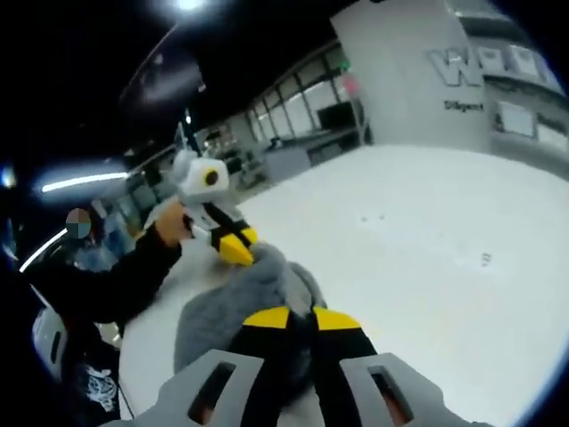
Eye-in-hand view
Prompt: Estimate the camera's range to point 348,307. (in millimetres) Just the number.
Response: 200

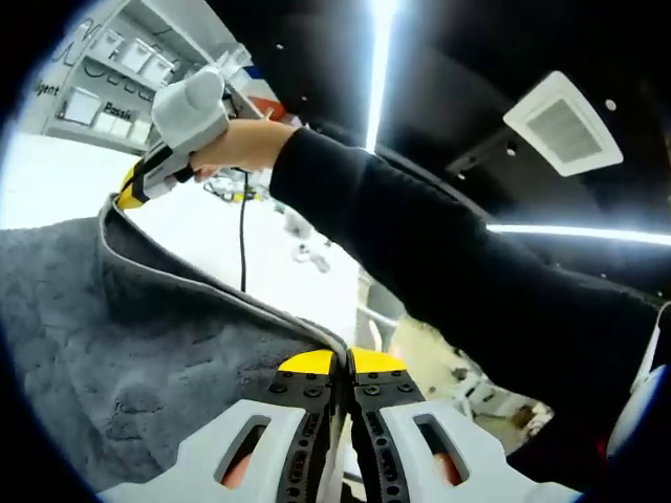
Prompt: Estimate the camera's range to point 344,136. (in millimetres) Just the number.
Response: 4759

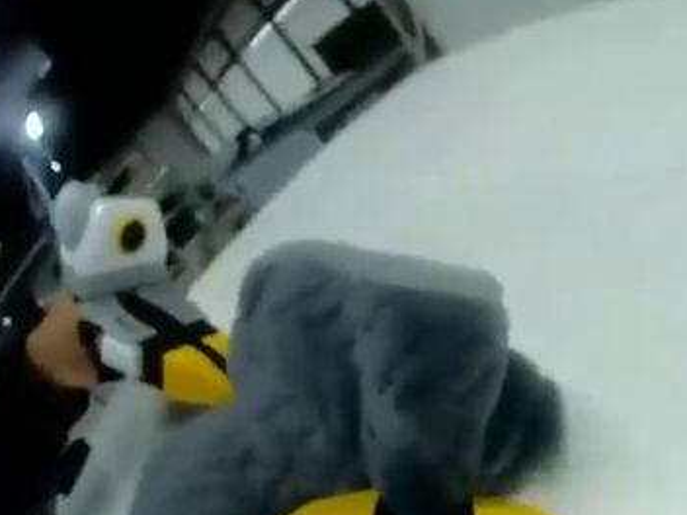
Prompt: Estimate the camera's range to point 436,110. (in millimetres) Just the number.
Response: 533

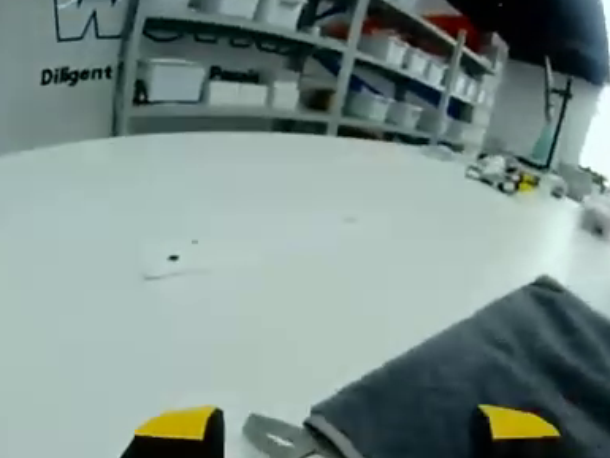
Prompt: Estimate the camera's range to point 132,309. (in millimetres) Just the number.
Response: 212

